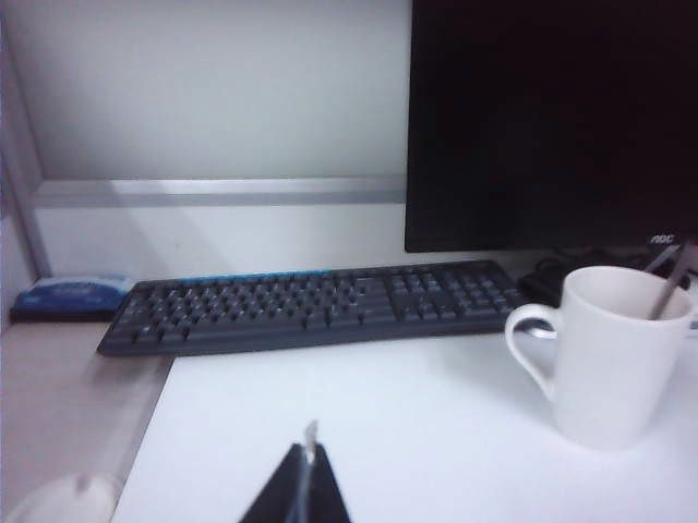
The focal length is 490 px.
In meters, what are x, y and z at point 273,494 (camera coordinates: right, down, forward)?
(-0.014, 0.038, 0.082)

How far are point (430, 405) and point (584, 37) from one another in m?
0.343

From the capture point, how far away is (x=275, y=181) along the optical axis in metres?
0.650

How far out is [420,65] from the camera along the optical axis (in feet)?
1.425

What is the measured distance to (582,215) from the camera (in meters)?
0.503

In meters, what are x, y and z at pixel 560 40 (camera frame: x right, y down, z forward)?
(0.174, -0.192, 0.429)

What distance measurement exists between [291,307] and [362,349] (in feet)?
0.284

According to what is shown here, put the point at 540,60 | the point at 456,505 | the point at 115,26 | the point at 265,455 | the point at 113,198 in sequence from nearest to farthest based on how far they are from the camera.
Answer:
the point at 456,505, the point at 265,455, the point at 540,60, the point at 115,26, the point at 113,198

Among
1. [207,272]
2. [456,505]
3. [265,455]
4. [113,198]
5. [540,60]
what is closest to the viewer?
[456,505]

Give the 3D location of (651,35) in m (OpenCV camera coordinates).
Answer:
(0.254, -0.197, 0.430)

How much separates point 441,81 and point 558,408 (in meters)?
0.293

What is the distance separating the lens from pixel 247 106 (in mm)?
624

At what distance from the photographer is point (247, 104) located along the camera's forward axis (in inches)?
24.51

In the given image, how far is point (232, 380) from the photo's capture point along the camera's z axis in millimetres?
447

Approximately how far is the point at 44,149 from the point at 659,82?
69.7 centimetres

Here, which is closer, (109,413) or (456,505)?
(456,505)

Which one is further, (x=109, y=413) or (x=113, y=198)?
(x=113, y=198)

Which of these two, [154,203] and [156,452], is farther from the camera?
[154,203]

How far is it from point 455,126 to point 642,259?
1.055 feet

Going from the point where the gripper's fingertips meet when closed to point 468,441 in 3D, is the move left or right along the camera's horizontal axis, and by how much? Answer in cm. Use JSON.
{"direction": "right", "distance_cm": 9.5}

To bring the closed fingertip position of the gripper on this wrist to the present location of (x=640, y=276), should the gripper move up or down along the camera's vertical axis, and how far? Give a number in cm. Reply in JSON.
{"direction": "up", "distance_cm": 2.8}

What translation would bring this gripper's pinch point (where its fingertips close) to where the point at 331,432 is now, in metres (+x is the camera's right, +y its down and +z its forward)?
(-0.012, 0.097, 0.298)

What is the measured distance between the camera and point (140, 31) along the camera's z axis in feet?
1.904

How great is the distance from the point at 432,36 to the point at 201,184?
0.359 metres

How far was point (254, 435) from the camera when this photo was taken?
38.8cm

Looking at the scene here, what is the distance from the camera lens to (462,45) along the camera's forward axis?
16.83 inches

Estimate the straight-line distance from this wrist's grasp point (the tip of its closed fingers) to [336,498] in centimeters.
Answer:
1.7
